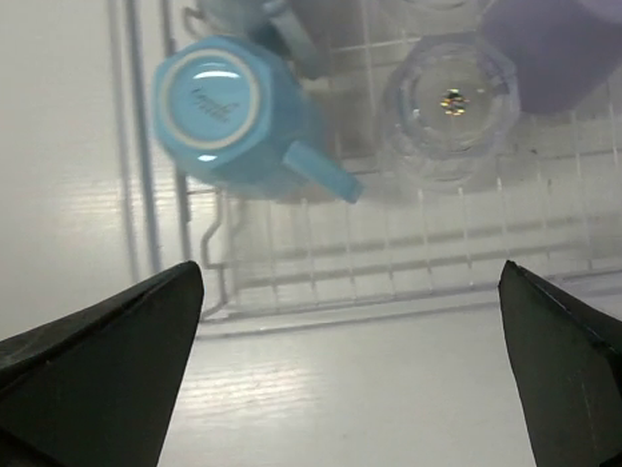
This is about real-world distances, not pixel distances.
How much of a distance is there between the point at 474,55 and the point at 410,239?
0.17 metres

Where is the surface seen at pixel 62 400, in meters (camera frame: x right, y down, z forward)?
(-0.041, 0.028, 0.092)

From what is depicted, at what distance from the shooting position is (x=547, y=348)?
0.348ft

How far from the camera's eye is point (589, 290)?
370mm

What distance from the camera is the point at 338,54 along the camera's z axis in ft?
1.28

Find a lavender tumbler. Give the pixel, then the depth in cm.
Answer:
(591,3), 20.5 cm

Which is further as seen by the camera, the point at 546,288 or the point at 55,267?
the point at 55,267

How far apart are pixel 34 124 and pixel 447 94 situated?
1.083 feet

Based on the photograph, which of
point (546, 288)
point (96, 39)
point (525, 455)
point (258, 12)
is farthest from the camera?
point (96, 39)

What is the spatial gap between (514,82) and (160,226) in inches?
10.99

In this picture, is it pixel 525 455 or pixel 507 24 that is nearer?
pixel 507 24

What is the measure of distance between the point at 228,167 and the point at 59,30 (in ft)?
0.86

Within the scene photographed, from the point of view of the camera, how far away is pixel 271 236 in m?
0.40

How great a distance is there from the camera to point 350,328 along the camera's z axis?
39.6cm

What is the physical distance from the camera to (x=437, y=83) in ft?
0.84

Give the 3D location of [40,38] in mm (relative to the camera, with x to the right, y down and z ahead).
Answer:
(-209, -152, 422)

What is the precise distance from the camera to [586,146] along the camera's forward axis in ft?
1.20

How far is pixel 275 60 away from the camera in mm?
261
